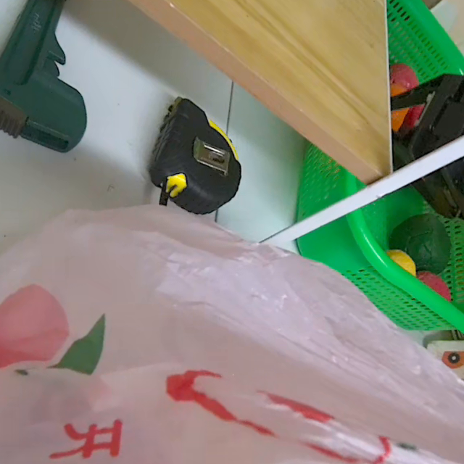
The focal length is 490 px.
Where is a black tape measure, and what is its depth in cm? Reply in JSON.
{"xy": [195, 167], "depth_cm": 36.1}
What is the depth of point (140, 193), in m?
0.361
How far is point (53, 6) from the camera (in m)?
0.336
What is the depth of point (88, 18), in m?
0.372
